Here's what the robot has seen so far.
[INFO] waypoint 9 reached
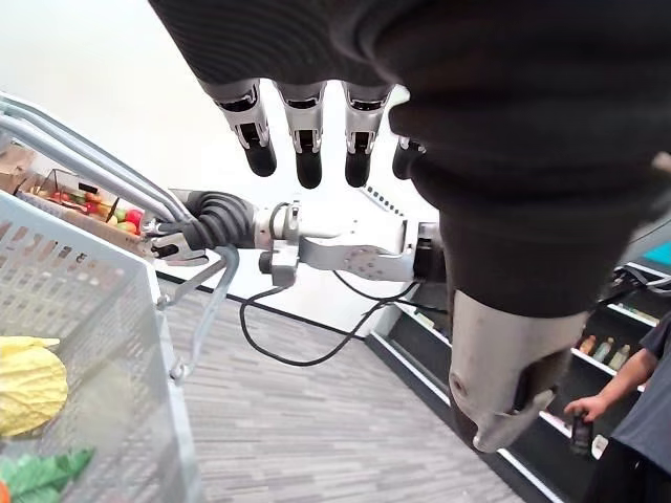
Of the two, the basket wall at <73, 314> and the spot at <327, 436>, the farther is the spot at <327, 436>.
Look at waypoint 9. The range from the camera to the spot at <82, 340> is 12.6 in.
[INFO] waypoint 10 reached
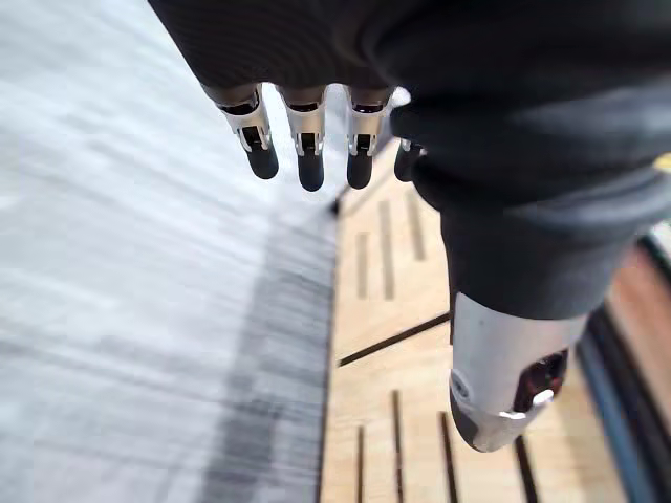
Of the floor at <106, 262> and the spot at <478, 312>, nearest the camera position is the spot at <478, 312>.
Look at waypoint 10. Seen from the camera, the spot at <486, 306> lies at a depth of 2.9 in.
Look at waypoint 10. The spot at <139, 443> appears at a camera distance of 20.1 in.
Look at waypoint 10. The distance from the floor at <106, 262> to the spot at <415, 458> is 25.4 in.
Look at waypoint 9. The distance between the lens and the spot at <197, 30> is 2.7 in.
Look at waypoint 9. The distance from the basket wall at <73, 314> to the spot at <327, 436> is 51.8 in.
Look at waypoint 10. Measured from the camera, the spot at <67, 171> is 25.7 in away.
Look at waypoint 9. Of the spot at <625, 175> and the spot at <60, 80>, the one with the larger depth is the spot at <60, 80>.
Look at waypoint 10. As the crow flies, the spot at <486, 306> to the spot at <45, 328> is 27.1 in.
